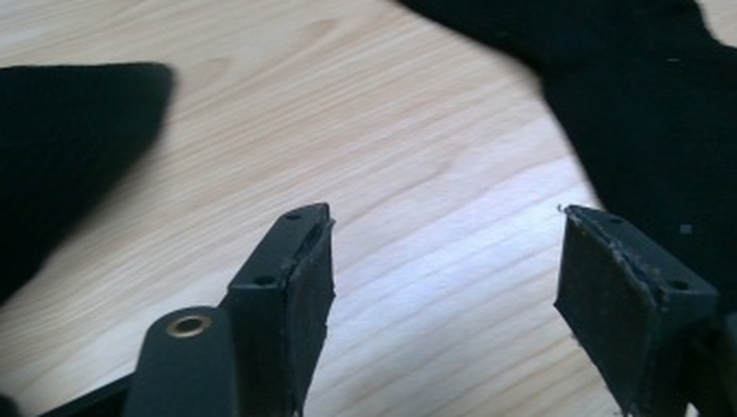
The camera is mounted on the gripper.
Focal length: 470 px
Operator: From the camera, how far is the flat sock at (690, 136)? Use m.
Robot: 0.163
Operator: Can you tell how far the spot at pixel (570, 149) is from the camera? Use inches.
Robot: 6.6
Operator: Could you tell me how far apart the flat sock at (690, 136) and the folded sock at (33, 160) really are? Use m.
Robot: 0.228
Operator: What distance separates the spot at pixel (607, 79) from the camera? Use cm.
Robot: 18.1
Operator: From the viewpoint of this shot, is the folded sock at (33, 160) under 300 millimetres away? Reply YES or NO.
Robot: YES
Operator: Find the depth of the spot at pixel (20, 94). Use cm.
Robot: 18.4
